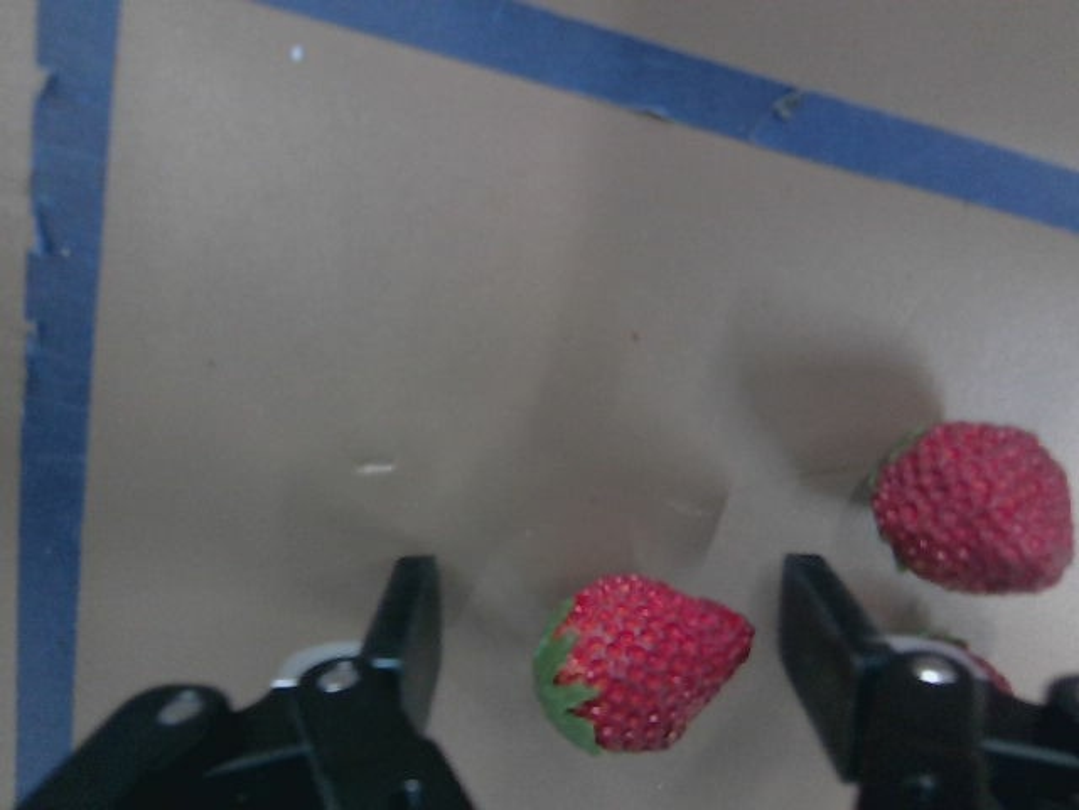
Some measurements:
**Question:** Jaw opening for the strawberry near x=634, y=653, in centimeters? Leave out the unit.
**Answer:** 3.0

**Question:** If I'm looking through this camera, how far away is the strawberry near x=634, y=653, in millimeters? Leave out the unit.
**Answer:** 136

